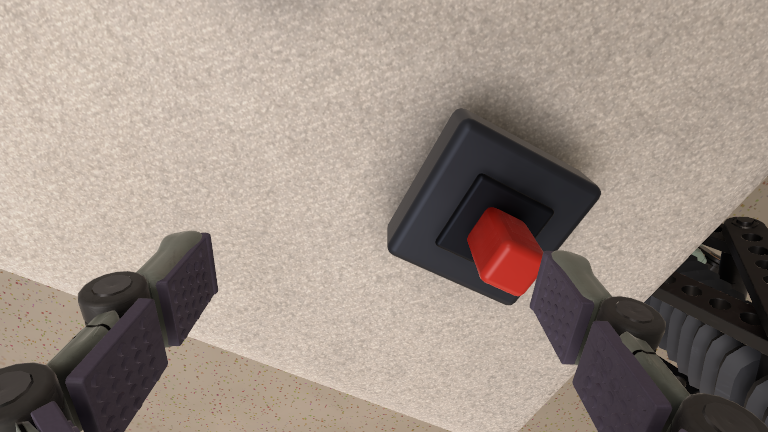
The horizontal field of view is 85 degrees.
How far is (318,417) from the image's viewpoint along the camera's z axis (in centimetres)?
169.5

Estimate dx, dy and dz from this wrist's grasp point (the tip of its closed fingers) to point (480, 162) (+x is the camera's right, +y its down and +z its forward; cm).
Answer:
(7.5, -5.8, 17.4)

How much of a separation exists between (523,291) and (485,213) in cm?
6.4

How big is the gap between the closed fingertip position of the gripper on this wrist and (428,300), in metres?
0.318

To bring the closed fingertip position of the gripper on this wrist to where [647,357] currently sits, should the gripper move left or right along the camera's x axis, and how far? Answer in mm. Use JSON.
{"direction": "right", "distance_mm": 61}

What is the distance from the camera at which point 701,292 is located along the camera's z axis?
59.4 centimetres

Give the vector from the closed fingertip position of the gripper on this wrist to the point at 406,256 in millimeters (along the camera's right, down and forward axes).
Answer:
(21, 16, 211)

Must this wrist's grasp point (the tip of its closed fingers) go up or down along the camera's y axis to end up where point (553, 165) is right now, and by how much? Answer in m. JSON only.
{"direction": "up", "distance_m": 0.056}

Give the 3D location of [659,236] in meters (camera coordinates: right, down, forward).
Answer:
(0.269, 0.020, 0.408)

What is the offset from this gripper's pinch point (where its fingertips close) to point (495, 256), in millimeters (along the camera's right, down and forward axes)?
(75, 9, 135)

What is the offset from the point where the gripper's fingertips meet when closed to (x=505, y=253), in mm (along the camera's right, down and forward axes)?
(81, 7, 131)

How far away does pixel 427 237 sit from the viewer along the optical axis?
34.2 cm

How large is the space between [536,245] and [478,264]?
0.041m

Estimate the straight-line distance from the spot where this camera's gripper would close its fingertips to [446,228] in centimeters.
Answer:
19.9

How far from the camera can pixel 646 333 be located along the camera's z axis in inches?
3.94

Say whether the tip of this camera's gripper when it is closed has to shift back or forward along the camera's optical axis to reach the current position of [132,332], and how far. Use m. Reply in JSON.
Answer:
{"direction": "back", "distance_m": 0.045}

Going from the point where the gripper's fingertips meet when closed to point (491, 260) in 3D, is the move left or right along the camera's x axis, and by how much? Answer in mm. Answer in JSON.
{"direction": "right", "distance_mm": 73}

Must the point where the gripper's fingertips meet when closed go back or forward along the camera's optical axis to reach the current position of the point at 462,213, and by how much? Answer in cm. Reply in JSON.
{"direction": "forward", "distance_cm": 18.4}

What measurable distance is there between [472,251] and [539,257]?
0.050 metres

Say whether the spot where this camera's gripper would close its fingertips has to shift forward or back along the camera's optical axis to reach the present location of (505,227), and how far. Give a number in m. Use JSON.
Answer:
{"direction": "forward", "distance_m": 0.148}
